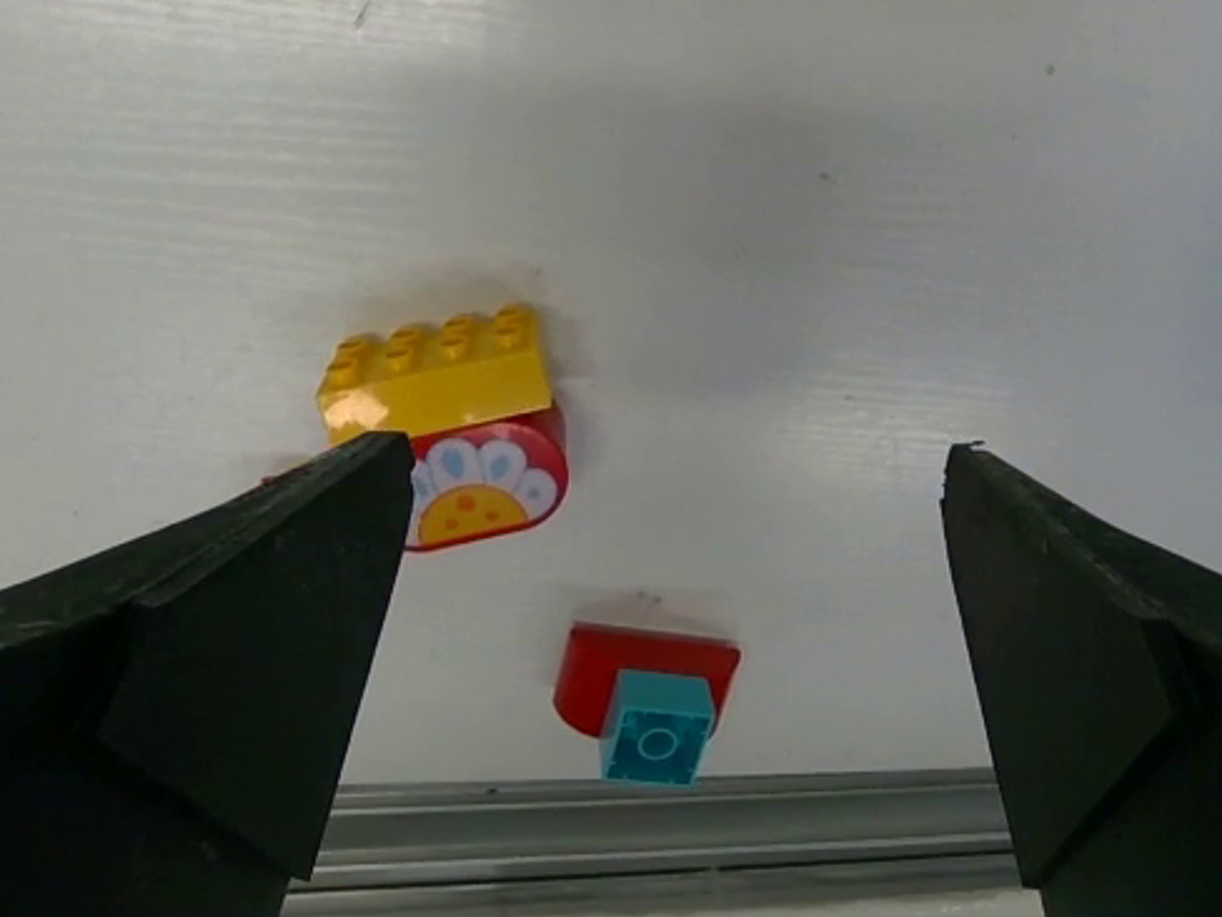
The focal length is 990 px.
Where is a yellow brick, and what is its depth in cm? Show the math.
Pixel: (474, 369)
Edges: (320, 396), (542, 356)
Apparent size = √((542 - 320)² + (396 - 356)²) = 226 px
Physical size ≈ 6.3 cm
Distance = focal length × physical size / apparent size = 990 × 6.3 / 226 = 27.6 cm
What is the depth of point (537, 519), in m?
0.300
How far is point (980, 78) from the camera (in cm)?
30.6
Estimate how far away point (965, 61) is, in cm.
30.3
